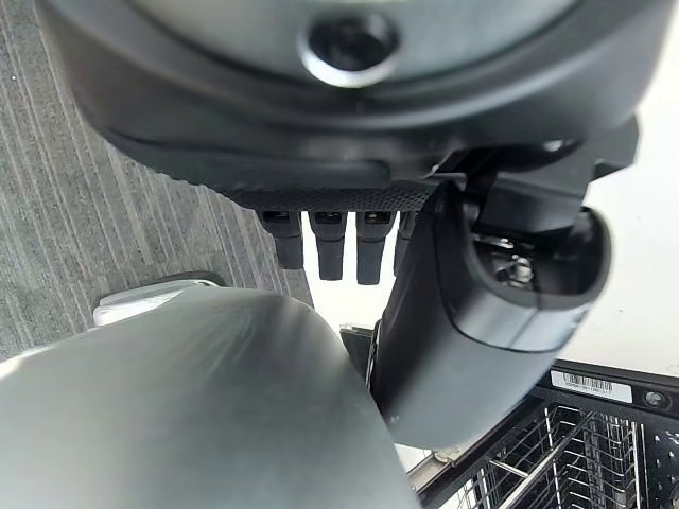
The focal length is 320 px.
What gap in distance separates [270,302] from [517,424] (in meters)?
0.307

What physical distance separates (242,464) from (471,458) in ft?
0.913

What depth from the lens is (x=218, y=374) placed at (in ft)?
0.264

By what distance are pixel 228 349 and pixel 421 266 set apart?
0.058 m

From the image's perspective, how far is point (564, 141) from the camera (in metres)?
0.055

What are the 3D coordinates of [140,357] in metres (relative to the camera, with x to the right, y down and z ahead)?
(-0.052, 0.022, 0.079)

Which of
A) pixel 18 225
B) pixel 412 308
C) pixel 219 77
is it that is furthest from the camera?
pixel 18 225

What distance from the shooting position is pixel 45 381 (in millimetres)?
69

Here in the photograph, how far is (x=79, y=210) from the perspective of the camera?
0.529 meters

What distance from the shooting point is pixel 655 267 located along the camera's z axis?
9.28 inches

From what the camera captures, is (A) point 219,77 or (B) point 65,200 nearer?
(A) point 219,77

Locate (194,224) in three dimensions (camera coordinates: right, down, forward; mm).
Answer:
(-306, -83, 615)

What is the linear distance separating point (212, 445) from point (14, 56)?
0.751m

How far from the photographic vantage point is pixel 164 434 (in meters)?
0.066

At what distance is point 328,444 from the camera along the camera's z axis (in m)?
0.074

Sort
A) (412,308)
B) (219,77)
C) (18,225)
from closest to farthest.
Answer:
(219,77) < (412,308) < (18,225)

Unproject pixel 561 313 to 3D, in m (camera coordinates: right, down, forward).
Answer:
(0.035, 0.008, 0.055)

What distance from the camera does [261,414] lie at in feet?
0.246

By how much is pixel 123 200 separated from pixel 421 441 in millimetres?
653

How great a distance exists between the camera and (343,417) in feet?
0.269

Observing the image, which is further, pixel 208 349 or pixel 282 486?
pixel 208 349

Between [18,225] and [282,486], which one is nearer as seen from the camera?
[282,486]

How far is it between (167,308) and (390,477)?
0.081 meters
